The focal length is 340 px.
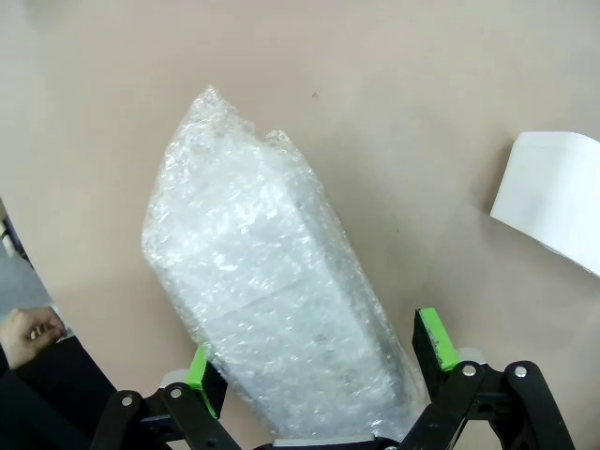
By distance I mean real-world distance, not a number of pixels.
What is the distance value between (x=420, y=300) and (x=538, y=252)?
81mm

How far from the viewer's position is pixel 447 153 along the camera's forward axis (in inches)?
6.35

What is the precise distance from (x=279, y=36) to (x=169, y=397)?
0.548 ft

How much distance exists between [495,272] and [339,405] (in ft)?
0.407

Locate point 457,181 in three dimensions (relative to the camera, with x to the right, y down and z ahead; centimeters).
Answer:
(8.3, -2.4, 16.4)

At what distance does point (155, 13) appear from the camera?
15.5 centimetres

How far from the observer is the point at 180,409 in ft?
0.286

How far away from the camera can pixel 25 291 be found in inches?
49.93

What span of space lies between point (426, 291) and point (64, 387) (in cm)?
35.6

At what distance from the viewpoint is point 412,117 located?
0.159m

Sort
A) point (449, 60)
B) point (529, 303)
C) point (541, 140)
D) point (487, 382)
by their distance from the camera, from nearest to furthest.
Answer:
1. point (487, 382)
2. point (541, 140)
3. point (449, 60)
4. point (529, 303)

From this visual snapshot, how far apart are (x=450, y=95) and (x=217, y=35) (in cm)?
12.6

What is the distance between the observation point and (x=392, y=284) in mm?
177

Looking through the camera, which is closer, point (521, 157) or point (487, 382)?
point (487, 382)

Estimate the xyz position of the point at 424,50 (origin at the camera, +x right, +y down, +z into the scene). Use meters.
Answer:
(0.065, -0.092, 0.151)

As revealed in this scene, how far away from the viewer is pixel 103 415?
8.1cm

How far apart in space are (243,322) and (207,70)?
5.14 inches

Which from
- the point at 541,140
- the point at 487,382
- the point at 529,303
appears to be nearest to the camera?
the point at 487,382

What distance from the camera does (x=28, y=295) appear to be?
50.06 inches

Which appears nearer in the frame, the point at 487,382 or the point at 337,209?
the point at 487,382

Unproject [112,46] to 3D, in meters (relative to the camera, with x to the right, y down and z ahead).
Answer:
(-0.111, -0.108, 0.160)

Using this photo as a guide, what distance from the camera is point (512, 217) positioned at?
0.423 feet

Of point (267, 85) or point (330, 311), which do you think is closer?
point (330, 311)
